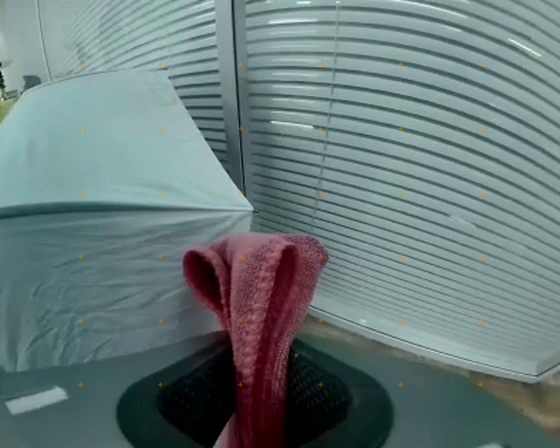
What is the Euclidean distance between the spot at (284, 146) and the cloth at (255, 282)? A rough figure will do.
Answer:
34 cm.
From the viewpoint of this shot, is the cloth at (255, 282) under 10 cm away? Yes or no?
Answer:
Yes.
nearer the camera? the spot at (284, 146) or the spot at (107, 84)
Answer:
The spot at (107, 84).
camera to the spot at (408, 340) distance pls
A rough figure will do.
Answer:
53 cm.
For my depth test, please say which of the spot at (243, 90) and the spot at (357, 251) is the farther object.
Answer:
The spot at (357, 251).
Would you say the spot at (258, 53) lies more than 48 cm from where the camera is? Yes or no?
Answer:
No.
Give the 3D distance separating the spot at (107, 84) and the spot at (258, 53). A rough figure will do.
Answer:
24 cm.
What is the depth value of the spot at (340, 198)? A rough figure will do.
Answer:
40 cm.
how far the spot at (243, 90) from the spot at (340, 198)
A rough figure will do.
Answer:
27 cm.
